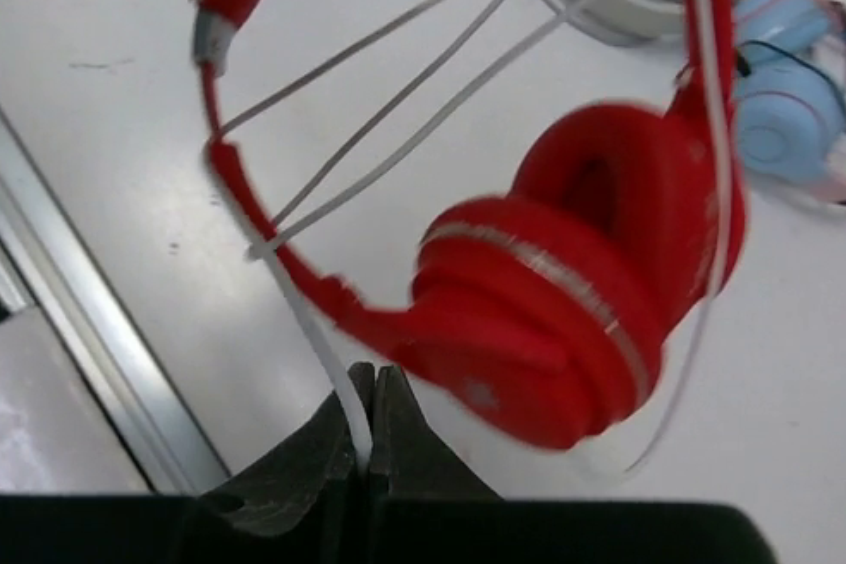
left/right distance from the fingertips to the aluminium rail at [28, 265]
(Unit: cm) Left by 23 centimeters.
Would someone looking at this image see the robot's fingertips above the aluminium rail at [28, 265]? No.
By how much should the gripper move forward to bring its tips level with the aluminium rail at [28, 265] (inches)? Roughly 8 inches.
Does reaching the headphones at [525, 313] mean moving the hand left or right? Right.
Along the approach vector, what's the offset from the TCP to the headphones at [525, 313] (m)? Roughly 0.03 meters.
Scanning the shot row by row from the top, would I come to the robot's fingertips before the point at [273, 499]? Yes.
